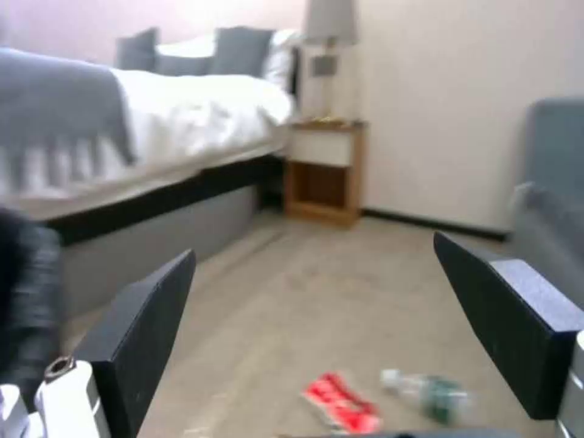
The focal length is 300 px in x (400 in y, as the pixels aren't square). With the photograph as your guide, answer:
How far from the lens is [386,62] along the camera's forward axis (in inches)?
70.13

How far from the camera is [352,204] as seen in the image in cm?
177.2

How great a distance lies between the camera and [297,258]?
134.8cm

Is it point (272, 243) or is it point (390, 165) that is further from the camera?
point (390, 165)

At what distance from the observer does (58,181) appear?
2.348 feet

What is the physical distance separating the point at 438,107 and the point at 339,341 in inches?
51.53

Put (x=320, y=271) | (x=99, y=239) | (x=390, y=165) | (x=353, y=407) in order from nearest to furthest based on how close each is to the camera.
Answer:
(x=353, y=407) < (x=99, y=239) < (x=320, y=271) < (x=390, y=165)

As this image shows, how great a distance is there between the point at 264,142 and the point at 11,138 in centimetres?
103.9

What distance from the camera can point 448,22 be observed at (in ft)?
5.282

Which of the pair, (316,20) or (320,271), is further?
(316,20)

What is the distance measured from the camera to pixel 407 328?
935 millimetres

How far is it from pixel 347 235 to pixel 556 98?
3.503ft

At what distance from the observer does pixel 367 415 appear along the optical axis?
0.620 meters

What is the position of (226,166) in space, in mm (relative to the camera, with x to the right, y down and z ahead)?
(-306, -174, 1399)

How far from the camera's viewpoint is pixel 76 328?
861 mm

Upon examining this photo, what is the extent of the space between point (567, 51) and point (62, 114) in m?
2.035

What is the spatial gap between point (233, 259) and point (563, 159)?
152.4cm

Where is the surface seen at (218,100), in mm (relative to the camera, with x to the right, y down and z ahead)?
(-309, -362, 1251)

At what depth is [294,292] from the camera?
1091mm

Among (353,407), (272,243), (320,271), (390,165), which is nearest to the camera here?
(353,407)

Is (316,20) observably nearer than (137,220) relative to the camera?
No

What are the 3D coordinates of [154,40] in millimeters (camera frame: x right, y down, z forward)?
(-984, -941, 2123)

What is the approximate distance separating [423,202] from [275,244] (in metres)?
0.946
